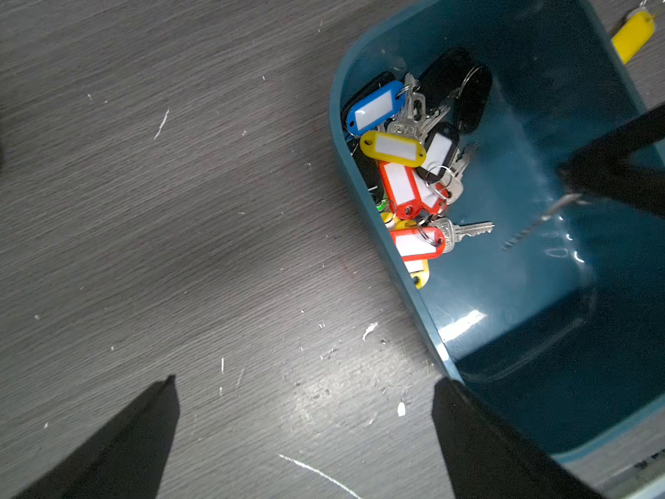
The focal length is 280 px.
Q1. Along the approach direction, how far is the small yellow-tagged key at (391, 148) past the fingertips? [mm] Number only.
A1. 143

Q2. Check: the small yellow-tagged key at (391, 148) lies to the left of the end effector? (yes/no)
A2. No

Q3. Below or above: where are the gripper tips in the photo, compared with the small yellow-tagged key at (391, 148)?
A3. Below

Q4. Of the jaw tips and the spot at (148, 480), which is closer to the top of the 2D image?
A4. The jaw tips

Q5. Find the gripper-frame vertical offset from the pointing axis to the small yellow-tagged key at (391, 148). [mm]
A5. 54 up

